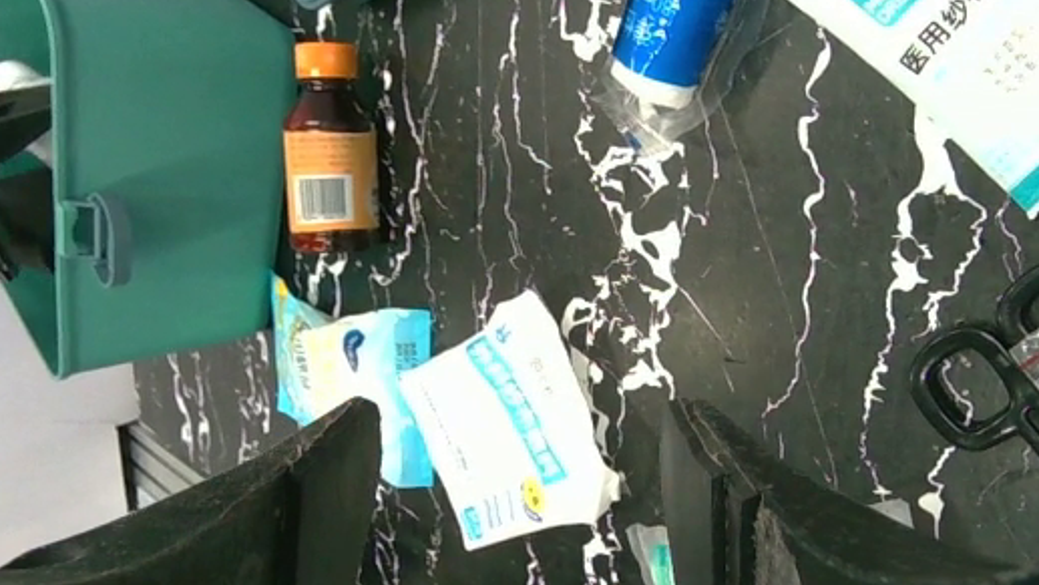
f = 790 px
The brown bottle: how wide in inches? Tell me briefly. About 1.7 inches, judging by the image.
Okay, and how long is the brown bottle in inches? Tell me briefly. 3.8 inches.
Find the depth of the light blue pouch located at (330, 360). [inches] Tell me briefly. Roughly 16.6 inches.
